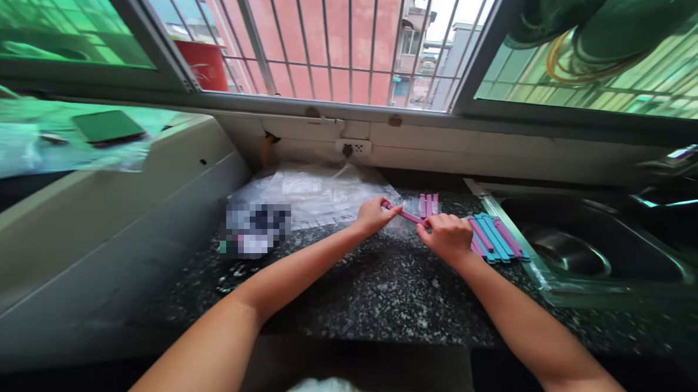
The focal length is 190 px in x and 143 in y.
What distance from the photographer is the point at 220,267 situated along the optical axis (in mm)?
378

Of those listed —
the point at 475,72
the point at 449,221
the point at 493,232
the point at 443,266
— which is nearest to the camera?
the point at 449,221

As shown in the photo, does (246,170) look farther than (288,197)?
Yes

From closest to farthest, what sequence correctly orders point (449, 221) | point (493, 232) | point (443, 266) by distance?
point (449, 221), point (443, 266), point (493, 232)

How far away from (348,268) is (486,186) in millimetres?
565

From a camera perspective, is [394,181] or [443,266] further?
[394,181]

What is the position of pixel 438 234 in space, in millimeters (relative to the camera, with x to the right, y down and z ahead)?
(156, 88, 303)

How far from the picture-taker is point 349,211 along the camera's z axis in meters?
0.487

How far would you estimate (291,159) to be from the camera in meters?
0.665

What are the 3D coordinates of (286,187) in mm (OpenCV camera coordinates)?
(-165, -32, 536)

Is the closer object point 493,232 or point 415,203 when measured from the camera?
point 493,232

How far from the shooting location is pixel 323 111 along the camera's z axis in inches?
21.31

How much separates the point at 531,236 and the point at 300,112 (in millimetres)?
907

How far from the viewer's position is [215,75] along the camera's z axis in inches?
38.73

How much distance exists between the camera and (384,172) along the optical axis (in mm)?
652

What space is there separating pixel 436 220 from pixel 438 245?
0.060 metres

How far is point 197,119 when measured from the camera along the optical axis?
48.6cm

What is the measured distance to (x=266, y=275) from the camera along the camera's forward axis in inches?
10.04

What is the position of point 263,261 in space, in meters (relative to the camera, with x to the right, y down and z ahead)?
(-0.158, 0.165, 0.378)

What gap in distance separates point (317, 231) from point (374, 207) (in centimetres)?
16.1

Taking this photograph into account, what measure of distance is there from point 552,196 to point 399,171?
521 mm

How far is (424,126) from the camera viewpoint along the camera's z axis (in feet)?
1.749

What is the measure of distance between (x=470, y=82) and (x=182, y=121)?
2.337ft
